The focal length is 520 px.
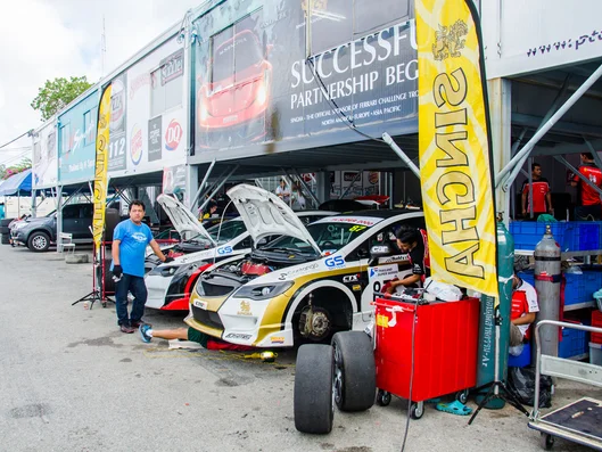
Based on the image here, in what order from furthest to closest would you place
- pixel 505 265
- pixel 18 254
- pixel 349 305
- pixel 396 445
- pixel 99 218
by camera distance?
pixel 18 254 > pixel 99 218 > pixel 349 305 > pixel 505 265 > pixel 396 445

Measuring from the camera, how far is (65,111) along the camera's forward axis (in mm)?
20965

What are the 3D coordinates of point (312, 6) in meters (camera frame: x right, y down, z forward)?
(0.17, -3.21, 7.66)

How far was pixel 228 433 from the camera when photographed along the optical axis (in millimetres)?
3926

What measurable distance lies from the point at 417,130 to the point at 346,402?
319 centimetres

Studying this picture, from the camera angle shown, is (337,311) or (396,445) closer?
(396,445)

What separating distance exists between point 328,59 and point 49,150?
20182mm

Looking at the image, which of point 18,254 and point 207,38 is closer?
point 207,38

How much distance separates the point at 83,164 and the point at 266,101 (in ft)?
39.5

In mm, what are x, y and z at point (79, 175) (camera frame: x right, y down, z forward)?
(-8154, -1840, 19003)

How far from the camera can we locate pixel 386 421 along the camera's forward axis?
163 inches

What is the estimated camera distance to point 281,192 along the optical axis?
17.9 meters

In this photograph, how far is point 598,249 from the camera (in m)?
5.68

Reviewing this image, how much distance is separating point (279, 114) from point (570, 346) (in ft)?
17.5

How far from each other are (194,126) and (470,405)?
854cm

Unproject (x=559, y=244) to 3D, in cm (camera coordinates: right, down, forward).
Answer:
(257, 18, 528)

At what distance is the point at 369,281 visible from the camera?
605 cm

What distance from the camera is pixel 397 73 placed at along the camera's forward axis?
6.26m

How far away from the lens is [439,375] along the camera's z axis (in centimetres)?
426

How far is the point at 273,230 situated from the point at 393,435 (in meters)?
3.25

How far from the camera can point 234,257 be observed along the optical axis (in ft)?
25.8

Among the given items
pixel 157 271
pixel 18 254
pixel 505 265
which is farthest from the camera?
pixel 18 254
